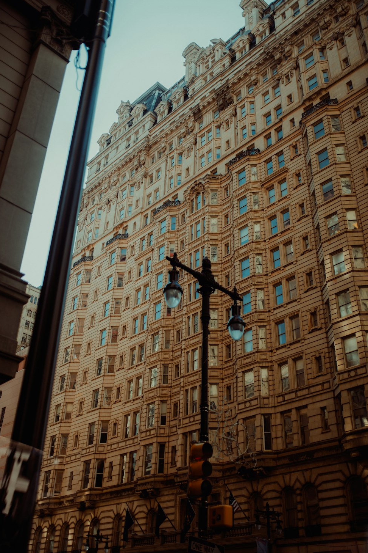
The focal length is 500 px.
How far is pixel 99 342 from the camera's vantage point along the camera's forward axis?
177 ft

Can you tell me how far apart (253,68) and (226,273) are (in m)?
23.8

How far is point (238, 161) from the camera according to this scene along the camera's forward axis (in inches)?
1832

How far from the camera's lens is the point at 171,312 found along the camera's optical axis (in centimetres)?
4691

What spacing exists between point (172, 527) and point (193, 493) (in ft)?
101

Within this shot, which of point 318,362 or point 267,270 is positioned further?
point 267,270

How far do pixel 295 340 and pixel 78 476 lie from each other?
25953mm

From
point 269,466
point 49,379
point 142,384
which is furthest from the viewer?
point 142,384

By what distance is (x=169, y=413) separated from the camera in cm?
4184

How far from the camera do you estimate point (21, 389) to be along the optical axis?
4292 millimetres

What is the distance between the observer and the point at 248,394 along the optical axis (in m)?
35.2

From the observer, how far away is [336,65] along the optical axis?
139ft

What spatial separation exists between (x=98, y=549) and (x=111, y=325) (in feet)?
69.2

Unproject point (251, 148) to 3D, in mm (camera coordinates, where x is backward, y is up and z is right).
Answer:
(-47233, 12064, 6398)

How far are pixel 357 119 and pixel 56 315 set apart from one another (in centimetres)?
3729

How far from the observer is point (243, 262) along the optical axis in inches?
1626

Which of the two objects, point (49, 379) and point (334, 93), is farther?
point (334, 93)

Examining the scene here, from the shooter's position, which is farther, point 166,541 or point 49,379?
point 166,541

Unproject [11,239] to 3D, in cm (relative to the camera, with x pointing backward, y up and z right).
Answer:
(-882, 65, -305)

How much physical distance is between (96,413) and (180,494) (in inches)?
585

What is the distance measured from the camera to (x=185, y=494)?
3646cm

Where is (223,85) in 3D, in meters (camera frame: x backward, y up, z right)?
(-54.89, 21.03, 4.40)

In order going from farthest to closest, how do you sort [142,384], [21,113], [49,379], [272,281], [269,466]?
[142,384], [272,281], [269,466], [21,113], [49,379]
